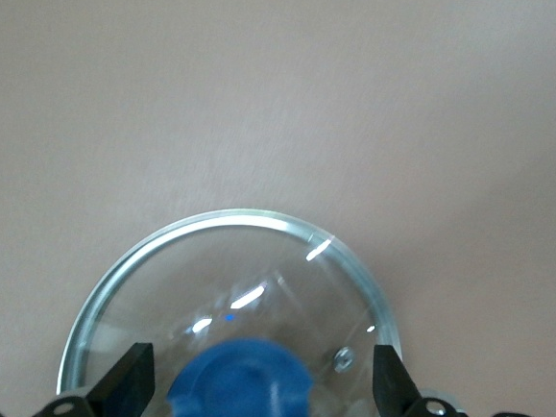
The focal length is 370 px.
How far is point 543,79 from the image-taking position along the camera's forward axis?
0.23m

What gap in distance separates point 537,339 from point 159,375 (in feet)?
0.69

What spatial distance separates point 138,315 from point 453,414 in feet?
0.48

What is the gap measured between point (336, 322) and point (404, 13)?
18.7 centimetres

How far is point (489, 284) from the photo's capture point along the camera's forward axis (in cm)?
21.0

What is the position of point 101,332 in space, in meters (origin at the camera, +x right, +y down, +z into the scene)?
(-0.087, 0.062, 0.185)

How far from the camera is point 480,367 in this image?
20.4 centimetres

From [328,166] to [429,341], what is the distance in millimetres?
112

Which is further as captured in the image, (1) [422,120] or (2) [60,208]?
(1) [422,120]

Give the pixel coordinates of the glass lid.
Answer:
(229, 264)

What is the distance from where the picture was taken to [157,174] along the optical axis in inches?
7.80

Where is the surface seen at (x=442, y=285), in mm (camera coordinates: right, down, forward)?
(93, 44, 207)

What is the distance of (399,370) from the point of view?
12.4cm

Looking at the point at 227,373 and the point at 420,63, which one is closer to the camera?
the point at 227,373

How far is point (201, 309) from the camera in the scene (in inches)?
7.54

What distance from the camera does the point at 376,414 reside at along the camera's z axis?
0.637ft

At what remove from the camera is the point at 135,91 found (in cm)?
20.2

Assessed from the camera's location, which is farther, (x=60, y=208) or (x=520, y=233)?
(x=520, y=233)
